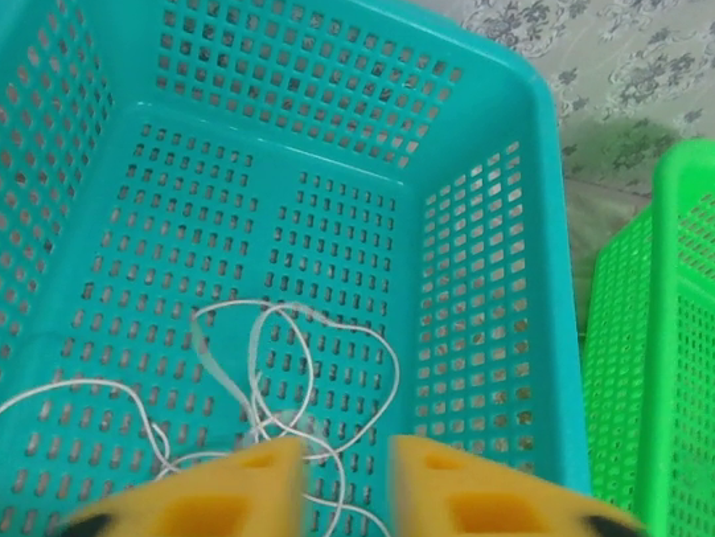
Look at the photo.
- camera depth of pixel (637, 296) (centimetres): 32.8
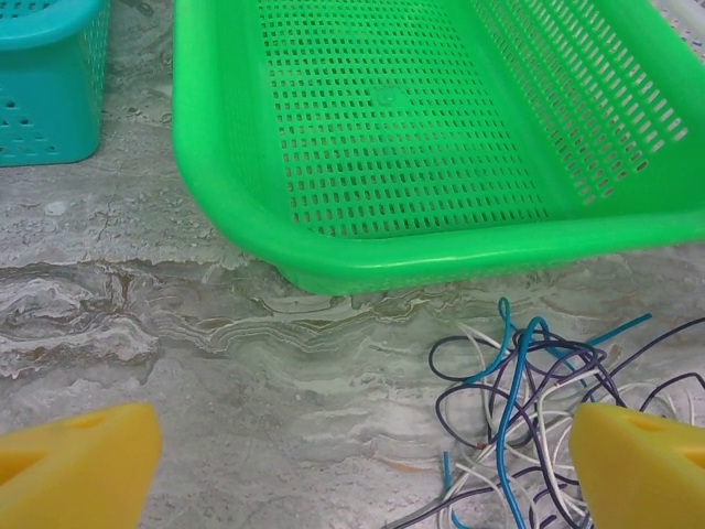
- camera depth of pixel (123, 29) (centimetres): 31.9
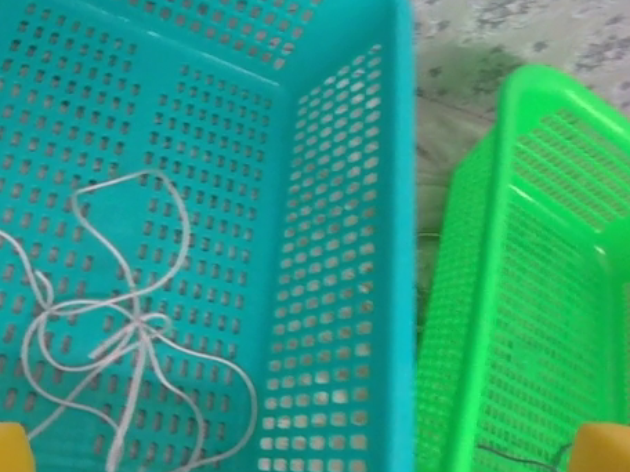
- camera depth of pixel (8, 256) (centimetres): 27.0
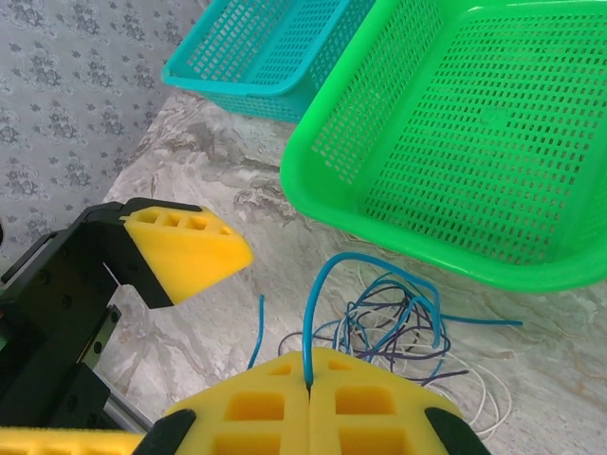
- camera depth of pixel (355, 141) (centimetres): 38.5
